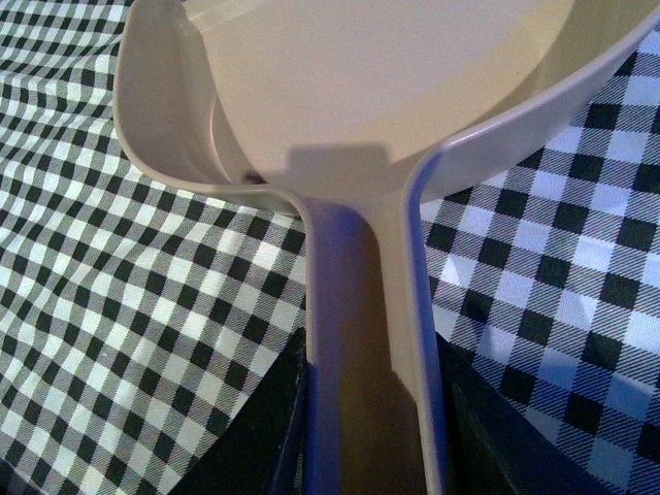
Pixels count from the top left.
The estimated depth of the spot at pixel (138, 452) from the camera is 7.2 in.
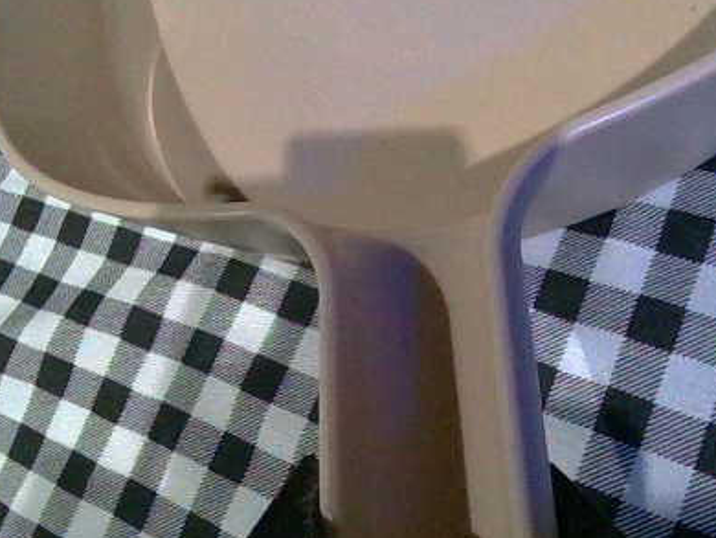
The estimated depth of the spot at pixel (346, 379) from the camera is 3.8 in.
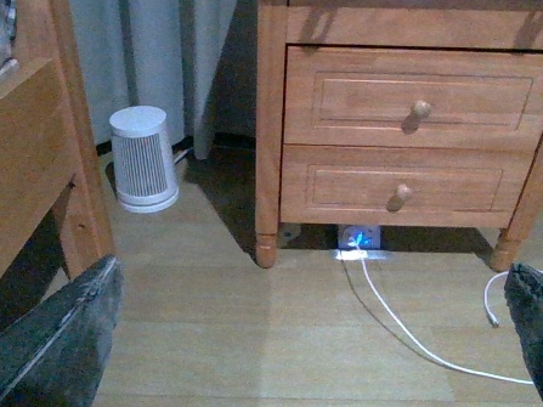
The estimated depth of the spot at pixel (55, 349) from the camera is 3.0 in.
